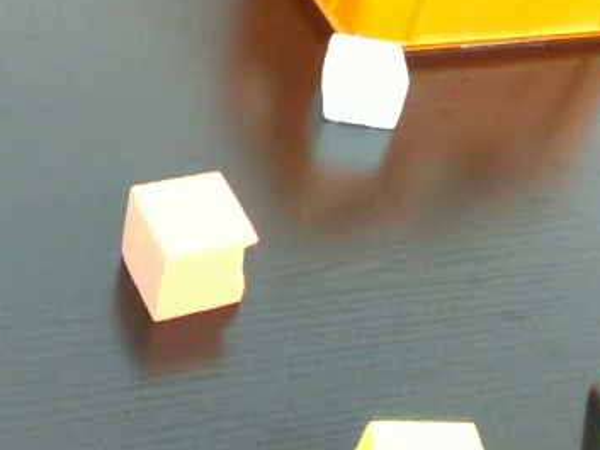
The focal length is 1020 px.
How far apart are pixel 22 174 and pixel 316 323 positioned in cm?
14.1

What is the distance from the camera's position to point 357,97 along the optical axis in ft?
1.633

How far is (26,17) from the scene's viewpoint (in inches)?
20.22

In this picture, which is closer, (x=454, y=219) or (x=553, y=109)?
(x=454, y=219)

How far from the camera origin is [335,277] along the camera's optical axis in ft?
1.407

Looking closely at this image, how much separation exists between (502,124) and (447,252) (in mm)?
110

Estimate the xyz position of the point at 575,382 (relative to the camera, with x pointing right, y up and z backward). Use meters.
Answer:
(0.109, -0.063, -0.416)

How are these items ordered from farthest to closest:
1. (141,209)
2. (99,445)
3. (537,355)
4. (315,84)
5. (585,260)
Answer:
(315,84) → (585,260) → (537,355) → (141,209) → (99,445)

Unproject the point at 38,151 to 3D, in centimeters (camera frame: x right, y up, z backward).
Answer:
(-11.4, 3.2, -44.4)

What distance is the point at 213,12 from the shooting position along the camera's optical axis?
1.817 feet

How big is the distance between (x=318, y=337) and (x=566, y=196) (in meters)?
0.168

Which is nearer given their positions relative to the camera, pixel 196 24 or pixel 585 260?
pixel 585 260

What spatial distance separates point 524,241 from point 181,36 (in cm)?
20.4

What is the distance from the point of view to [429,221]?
468 millimetres

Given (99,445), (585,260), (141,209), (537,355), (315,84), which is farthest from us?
(315,84)

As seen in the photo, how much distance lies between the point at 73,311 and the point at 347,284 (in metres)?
0.113

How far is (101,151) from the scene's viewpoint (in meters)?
0.453

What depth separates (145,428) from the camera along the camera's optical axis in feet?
1.168

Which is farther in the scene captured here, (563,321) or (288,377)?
(563,321)

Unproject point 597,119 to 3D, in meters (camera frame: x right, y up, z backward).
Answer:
(0.159, 0.057, -0.557)

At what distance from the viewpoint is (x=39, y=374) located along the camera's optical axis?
14.27 inches

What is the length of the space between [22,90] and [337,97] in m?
0.149

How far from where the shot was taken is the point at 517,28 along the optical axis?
58.2 cm
